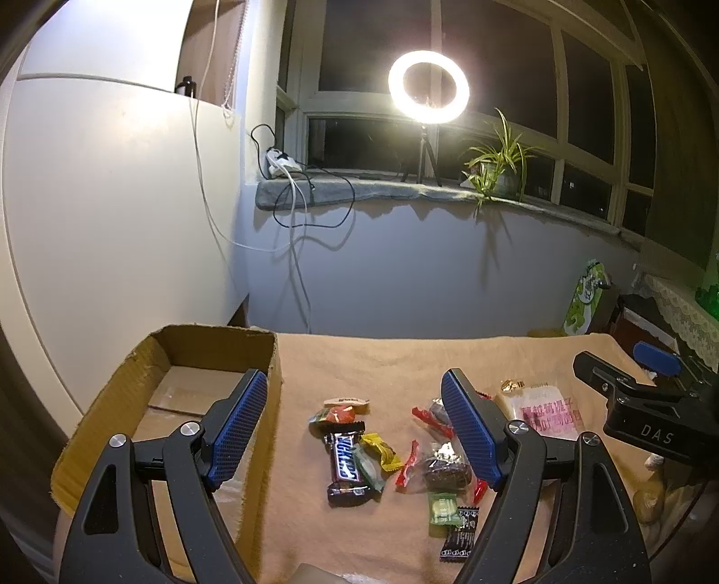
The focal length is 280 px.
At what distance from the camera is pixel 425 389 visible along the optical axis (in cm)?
30.9

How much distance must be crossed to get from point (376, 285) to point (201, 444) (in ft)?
2.40

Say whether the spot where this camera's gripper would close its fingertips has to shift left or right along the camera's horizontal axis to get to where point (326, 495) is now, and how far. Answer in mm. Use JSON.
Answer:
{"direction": "left", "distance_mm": 23}

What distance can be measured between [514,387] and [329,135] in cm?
143.3

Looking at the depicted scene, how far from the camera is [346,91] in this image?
1.13 meters

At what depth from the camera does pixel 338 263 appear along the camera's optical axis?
0.76 m

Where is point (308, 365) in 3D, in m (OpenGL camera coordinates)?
(-0.057, -0.086, -0.337)

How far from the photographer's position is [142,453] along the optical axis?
5.8 centimetres

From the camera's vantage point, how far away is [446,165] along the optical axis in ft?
4.29

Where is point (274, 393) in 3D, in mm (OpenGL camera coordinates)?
(-79, -95, -253)

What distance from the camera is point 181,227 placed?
41.0cm

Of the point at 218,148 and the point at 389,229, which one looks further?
the point at 389,229

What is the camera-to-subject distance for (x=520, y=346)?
1.245 ft

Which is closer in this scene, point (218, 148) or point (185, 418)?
point (185, 418)

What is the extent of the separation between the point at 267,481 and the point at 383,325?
0.68m

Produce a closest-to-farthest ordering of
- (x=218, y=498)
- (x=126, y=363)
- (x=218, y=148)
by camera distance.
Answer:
(x=218, y=498)
(x=126, y=363)
(x=218, y=148)

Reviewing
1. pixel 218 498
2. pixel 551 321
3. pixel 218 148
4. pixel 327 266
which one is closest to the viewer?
pixel 218 498

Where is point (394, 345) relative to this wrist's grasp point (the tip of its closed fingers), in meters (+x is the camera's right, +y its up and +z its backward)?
(0.056, -0.032, -0.252)

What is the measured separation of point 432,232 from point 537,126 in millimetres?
1367

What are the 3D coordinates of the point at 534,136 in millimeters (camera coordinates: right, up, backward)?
(1102, 983, -1210)

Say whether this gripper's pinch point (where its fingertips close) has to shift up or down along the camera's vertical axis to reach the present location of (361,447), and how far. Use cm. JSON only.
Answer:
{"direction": "down", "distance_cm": 9.8}

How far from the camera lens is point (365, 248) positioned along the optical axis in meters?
0.74

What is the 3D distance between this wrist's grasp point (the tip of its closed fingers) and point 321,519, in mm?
147

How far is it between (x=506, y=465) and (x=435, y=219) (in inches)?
28.19

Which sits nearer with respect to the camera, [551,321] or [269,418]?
[269,418]

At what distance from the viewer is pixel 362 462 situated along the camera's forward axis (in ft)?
0.65

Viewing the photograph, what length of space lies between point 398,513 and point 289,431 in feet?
0.43
